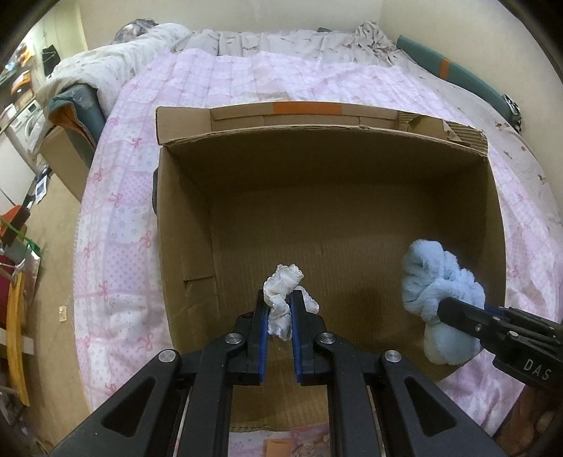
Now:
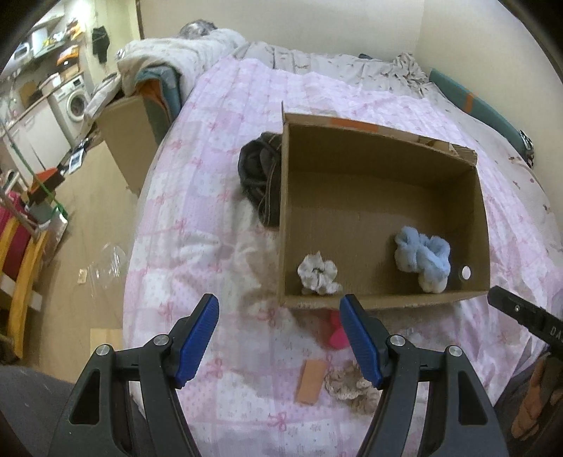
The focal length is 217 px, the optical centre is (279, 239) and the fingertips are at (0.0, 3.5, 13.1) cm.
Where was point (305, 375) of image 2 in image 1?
[269, 453]
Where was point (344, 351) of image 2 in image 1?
[314, 428]
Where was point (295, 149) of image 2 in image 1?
[200, 169]
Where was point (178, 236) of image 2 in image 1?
[104, 304]
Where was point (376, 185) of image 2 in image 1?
[343, 196]
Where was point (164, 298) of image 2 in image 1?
[107, 379]
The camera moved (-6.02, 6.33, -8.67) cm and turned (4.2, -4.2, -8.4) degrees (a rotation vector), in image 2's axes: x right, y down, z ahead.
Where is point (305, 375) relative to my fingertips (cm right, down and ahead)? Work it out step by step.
Same point in image 1: (269, 453)
Lens distortion: too large to triangulate
Estimated depth ≈ 20.3 cm
Right of the camera ≈ 2.8 cm
Down from the camera ≈ 15.0 cm
From the fingertips = (right, down, depth) − fingertips = (2.8, 15.0, 20.3) − (0.0, 3.5, 13.1) = (2.8, 11.5, 7.2) cm
Would the fingertips close on that exact spot? no
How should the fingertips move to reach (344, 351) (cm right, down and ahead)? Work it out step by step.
Same point in image 1: (314, 428)
Lens distortion: too large to triangulate
Estimated depth ≈ 22.0 cm
Right of the camera ≈ 7.6 cm
Down from the camera ≈ 13.1 cm
From the fingertips = (right, down, depth) − fingertips = (7.6, 13.1, 22.0) − (0.0, 3.5, 13.1) = (7.6, 9.6, 8.9) cm
Would the fingertips close on that exact spot? no
